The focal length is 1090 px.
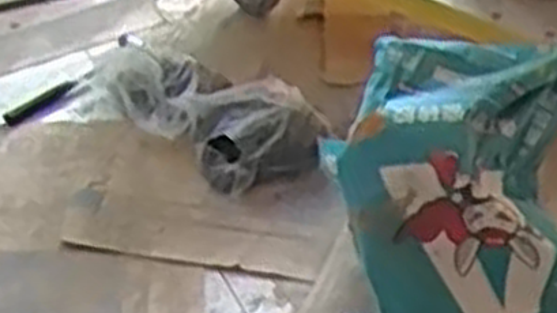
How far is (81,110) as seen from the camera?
67.85 inches

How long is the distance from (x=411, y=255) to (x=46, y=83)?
0.790 meters

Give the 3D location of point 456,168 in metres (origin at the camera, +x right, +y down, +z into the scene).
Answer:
(0.193, 0.013, 1.177)

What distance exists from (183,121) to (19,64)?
1.188 ft

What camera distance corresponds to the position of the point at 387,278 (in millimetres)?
1248

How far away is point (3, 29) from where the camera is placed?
1.889 m

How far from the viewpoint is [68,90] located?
176.2cm

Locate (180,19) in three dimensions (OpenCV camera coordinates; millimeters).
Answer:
(-170, -237, 1920)

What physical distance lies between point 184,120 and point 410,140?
1.669 feet

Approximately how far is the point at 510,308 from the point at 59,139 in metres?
0.759

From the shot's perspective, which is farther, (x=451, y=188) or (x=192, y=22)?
(x=192, y=22)

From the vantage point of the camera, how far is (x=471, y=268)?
4.027 ft

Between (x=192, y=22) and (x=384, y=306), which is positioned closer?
(x=384, y=306)

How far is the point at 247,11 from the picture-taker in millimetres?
1915

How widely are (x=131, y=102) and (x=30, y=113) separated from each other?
0.166 metres

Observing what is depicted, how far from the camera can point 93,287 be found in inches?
55.73

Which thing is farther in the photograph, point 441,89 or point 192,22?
point 192,22

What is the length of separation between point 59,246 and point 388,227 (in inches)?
19.38

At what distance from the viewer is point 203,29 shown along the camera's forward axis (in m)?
1.929

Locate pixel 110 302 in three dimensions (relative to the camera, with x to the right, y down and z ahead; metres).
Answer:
(-0.214, 0.187, 1.389)

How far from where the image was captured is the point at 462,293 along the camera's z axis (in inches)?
48.69
